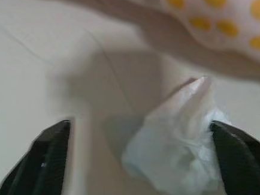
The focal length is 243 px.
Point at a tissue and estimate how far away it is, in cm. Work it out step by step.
Pixel: (178, 141)
Opposite edges: (155, 189), (214, 102)
Apparent size = sqrt((214 - 155)^2 + (189 - 102)^2) = 105 px
Actual size ≈ 4.7 cm
Distance from the camera = focal length * actual size / apparent size = 243 * 4.7 / 105 = 10.9 cm
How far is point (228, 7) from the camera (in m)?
0.090
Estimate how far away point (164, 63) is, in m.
0.125
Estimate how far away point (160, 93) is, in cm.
12.2
